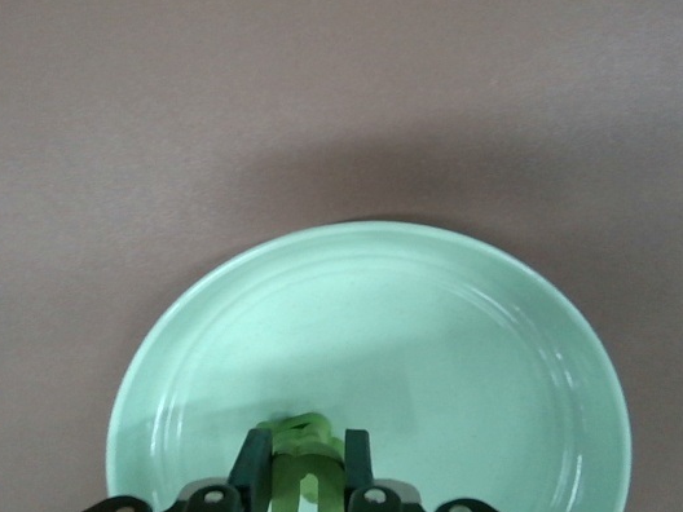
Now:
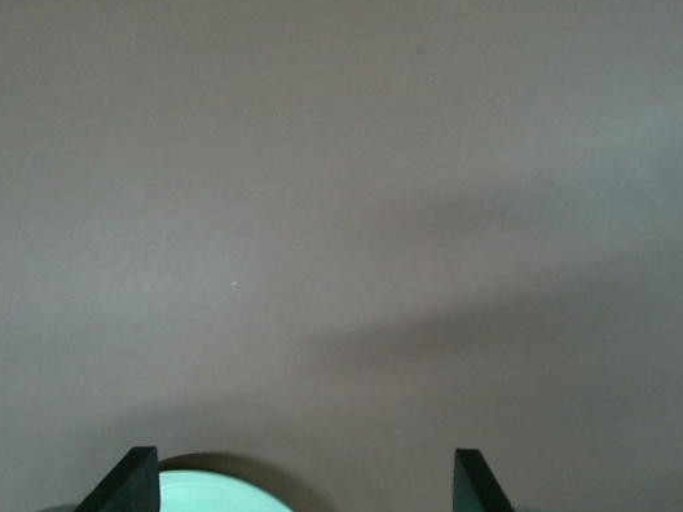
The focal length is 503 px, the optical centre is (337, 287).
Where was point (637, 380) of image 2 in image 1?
out of view
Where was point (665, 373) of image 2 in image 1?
out of view
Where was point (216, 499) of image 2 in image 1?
[401, 293]
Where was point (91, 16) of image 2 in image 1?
out of view
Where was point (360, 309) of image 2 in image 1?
out of view
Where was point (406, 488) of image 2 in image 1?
out of view
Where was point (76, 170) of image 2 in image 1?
out of view
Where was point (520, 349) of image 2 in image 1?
out of view
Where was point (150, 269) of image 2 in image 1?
out of view
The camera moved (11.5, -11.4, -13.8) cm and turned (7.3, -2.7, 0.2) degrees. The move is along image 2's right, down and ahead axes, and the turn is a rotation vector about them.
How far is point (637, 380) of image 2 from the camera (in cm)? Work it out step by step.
In image 1: out of view, so can't triangulate
Depth: about 32.2 cm
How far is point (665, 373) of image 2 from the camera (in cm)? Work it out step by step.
In image 1: out of view, so can't triangulate
Depth: about 32.1 cm
